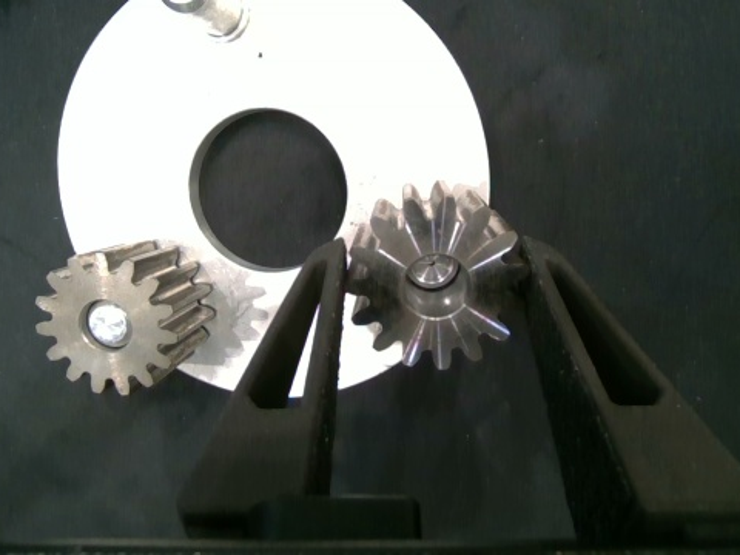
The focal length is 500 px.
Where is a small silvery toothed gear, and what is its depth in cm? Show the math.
Position in the image: (125, 309)
Edges: (111, 249), (140, 385)
Apparent size = sqrt((140 - 111)^2 + (385 - 249)^2) = 139 px
Actual size ≈ 3.9 cm
Depth = focal length * actual size / apparent size = 500 * 3.9 / 139 = 14.0 cm
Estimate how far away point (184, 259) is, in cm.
16.1
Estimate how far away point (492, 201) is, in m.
0.158
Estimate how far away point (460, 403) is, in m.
0.174
